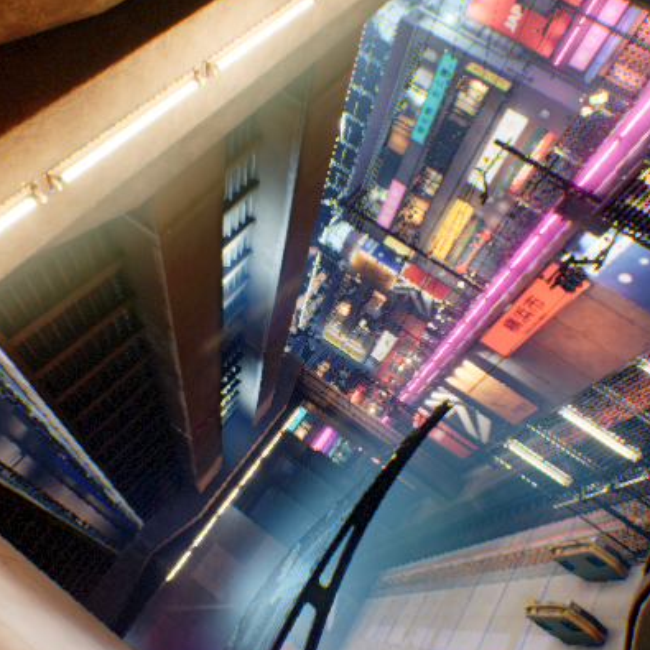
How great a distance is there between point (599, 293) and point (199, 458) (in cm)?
1970

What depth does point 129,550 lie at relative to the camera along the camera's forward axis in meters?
29.9

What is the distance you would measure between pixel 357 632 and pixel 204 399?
974 inches

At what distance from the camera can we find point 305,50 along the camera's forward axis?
9.89 meters

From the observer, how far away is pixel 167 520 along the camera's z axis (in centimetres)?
3110

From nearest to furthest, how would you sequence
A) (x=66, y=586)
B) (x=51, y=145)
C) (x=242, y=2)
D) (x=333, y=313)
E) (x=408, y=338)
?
(x=51, y=145)
(x=242, y=2)
(x=66, y=586)
(x=408, y=338)
(x=333, y=313)

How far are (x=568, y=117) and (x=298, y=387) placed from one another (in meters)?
23.1

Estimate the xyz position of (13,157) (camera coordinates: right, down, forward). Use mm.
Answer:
(-2894, -1544, 4828)

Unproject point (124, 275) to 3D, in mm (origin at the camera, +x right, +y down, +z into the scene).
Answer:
(-5218, -1244, 13440)

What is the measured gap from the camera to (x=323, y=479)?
49446 mm

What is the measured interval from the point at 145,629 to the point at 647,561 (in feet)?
139

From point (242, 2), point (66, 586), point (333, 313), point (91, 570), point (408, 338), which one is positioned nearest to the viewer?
point (242, 2)

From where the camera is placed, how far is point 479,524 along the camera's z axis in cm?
3187

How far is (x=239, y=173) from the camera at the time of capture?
15.7m

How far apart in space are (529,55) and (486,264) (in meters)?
15.1

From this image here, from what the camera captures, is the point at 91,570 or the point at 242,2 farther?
the point at 91,570

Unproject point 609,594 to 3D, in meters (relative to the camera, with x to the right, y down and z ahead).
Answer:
(7.88, 7.55, 14.69)

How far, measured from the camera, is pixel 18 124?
470cm

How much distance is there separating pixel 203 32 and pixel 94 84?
5.39ft

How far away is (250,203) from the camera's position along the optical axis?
17637mm

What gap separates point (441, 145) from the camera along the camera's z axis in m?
34.5

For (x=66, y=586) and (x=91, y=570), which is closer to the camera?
(x=66, y=586)

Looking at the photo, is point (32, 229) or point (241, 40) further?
point (241, 40)
